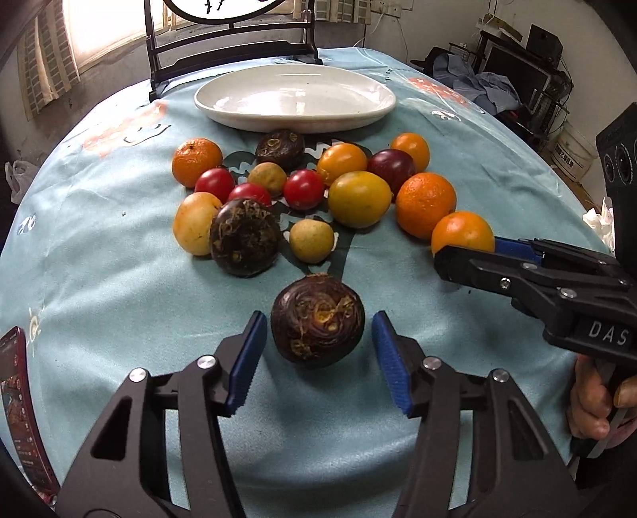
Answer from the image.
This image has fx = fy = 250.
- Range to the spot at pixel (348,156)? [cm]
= 17.0
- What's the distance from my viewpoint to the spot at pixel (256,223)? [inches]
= 4.9
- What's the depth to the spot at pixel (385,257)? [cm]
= 15.4
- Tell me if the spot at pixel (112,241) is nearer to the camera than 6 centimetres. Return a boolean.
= false
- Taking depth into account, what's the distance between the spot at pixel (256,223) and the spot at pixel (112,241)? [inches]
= 5.3
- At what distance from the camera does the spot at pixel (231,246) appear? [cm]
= 12.0
